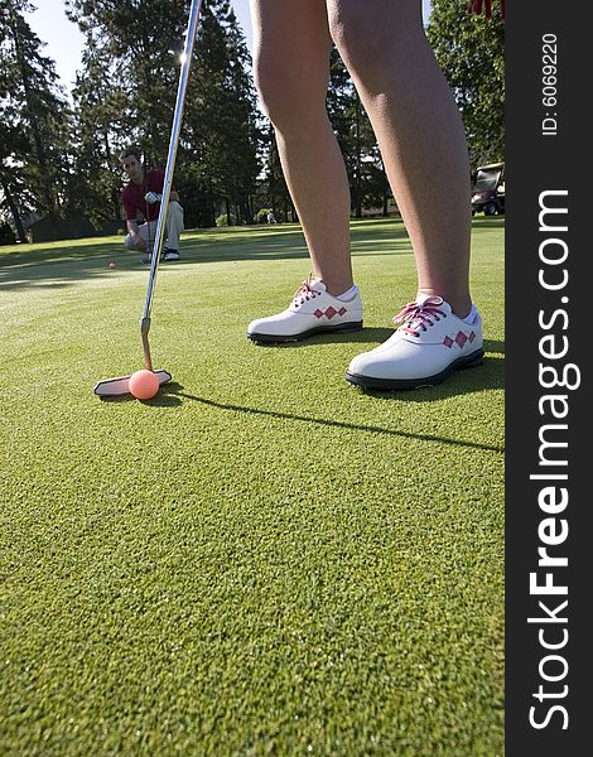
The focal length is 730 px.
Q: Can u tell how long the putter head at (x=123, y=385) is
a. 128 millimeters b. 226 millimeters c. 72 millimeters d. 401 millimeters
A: a
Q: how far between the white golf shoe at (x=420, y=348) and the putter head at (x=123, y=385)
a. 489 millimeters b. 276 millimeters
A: a
